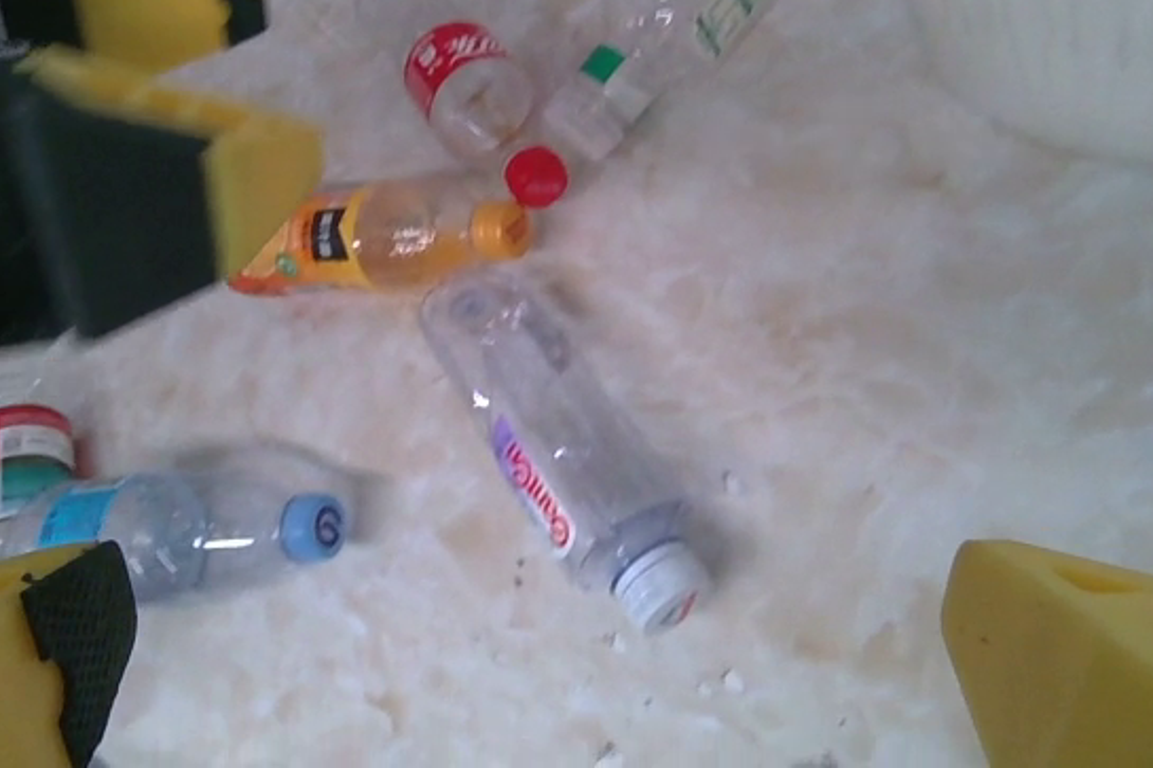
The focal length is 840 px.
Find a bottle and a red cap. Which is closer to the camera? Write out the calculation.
Bottle: at (572, 455), depth ≈ 33.2 cm
Red cap: at (536, 174), depth ≈ 41.5 cm
Compare the depths: 33.2 < 41.5
Closer to the camera: bottle
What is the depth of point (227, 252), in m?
0.18
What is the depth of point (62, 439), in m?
0.55
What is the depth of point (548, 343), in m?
0.40
